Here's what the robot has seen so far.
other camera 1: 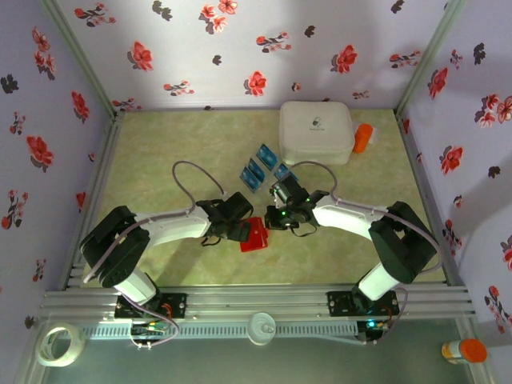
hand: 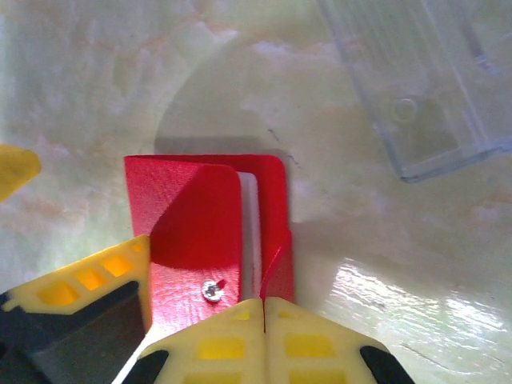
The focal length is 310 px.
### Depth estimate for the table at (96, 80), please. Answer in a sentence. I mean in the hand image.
From where the picture was taken, the table at (96, 80) is about 16.8 cm away.

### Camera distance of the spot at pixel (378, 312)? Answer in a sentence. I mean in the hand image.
From where the picture was taken, the spot at pixel (378, 312) is about 11.5 cm away.

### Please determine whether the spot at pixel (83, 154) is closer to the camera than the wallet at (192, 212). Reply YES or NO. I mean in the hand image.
NO

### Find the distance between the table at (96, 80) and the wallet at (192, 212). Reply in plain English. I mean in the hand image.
Straight-line distance, the table at (96, 80) to the wallet at (192, 212): 9.9 cm.

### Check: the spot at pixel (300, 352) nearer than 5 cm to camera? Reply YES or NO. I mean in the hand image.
NO

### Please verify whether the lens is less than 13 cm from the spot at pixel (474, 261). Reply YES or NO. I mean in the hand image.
YES

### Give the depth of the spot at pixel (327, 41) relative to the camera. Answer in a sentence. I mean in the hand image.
The range from the camera to the spot at pixel (327, 41) is 10.7 cm.

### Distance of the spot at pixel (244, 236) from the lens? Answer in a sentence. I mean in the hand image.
The camera sees the spot at pixel (244, 236) at a depth of 12.3 cm.

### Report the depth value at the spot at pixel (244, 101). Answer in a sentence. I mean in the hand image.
From the lens, the spot at pixel (244, 101) is about 12.6 cm away.

